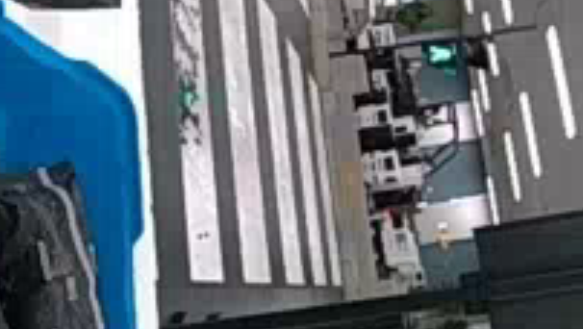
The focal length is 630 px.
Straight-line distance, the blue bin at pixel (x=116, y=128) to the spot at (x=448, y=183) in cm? About 741 centimeters.
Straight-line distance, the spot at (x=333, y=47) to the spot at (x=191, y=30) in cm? About 436 centimeters.
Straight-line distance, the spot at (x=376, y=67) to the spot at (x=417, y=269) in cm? About 258 centimeters.
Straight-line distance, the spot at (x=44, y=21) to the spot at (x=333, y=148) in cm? About 683 centimeters.
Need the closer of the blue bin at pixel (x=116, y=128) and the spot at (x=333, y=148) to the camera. The blue bin at pixel (x=116, y=128).
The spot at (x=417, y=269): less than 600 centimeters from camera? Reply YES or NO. NO.
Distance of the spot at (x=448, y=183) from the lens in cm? About 762 centimeters.
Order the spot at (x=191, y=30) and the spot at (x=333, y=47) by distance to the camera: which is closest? The spot at (x=191, y=30).
